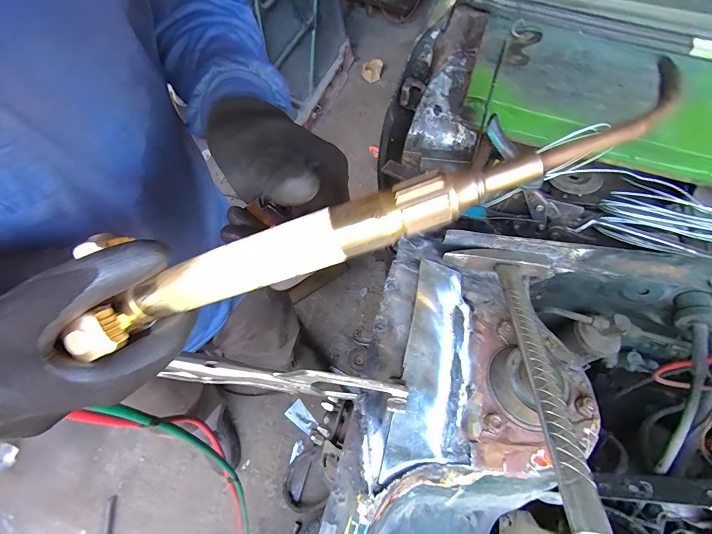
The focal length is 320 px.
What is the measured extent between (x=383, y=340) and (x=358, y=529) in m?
0.153

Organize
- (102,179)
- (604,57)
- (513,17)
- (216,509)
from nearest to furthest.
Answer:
1. (102,179)
2. (604,57)
3. (513,17)
4. (216,509)

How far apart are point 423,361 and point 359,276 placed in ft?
3.796

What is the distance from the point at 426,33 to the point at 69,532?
1792 mm

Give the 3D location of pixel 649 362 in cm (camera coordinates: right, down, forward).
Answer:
(47.8, 15.6, 52.7)

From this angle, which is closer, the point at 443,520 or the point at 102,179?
the point at 102,179

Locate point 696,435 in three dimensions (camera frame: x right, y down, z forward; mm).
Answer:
(496, 245, 469)

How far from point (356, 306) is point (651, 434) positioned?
101.7 centimetres

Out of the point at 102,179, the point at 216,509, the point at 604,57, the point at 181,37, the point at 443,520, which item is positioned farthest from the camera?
the point at 216,509

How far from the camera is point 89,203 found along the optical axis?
22.4 cm

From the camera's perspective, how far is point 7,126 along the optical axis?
0.556 ft

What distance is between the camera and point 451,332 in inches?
13.45

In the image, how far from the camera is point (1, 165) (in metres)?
0.177

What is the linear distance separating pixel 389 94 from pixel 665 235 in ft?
6.298

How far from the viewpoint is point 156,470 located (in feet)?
3.856

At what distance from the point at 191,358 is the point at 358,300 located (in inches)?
44.95

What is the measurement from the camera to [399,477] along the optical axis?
0.888 ft

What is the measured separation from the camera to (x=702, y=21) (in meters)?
0.532

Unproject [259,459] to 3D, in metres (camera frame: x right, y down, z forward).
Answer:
(-0.350, 0.697, 1.166)

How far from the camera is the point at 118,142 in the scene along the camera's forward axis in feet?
0.738

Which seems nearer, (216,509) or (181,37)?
(181,37)

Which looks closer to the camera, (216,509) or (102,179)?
(102,179)

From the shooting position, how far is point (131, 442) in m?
1.226
